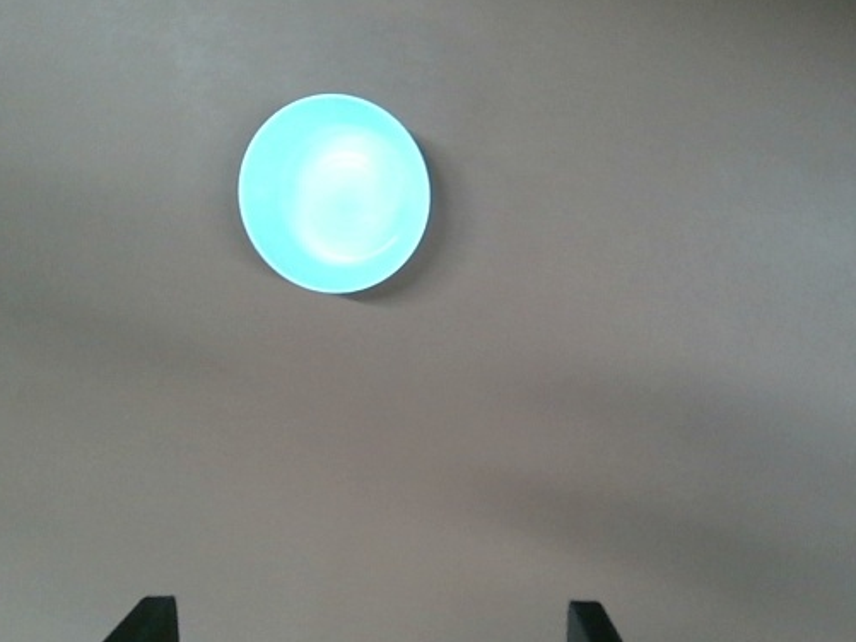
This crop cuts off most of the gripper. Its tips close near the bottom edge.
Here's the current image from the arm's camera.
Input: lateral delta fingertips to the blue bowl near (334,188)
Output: 46 mm to the left to line up with the blue bowl.
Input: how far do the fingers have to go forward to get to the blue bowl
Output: Roughly 299 mm.
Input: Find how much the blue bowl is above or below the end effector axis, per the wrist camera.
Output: It's 151 mm up.
